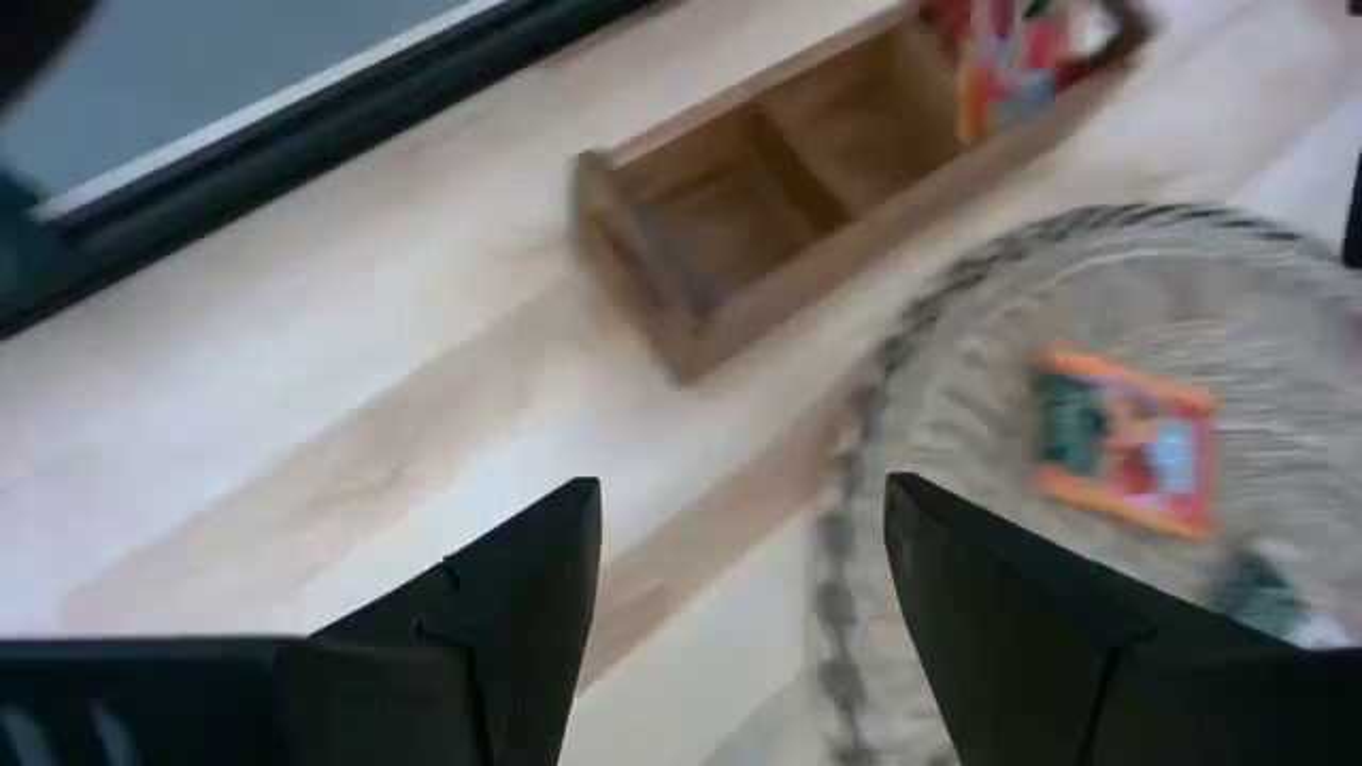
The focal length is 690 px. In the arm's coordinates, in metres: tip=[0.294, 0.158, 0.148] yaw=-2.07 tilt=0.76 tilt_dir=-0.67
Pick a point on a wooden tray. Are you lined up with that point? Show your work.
Wooden tray: pixel (745, 205)
Spot straight below the gripper: (648, 602)
Error right in the image ≈ 0.036 m
Error up in the image ≈ 0.158 m
Image right, in the arm's axes = (cos(yaw), sin(yaw)) = (cos(-2.07), sin(-2.07)) = (-0.479, -0.878)
Image up, in the arm's axes = (-sin(yaw), cos(yaw)) = (0.878, -0.479)
Move = error right · image right + error up · image up = 0.036 · (-0.479, -0.878) + 0.158 · (0.878, -0.479) = (0.121, -0.107) m
Goal = tip + move = (0.294, 0.158) + (0.121, -0.107) = (0.415, 0.051) m
Length of the move = √(0.121² + (-0.107)²) = 0.162 m
Lined up (within 0.02 m)? 0.162 ≥ 0.02, so no
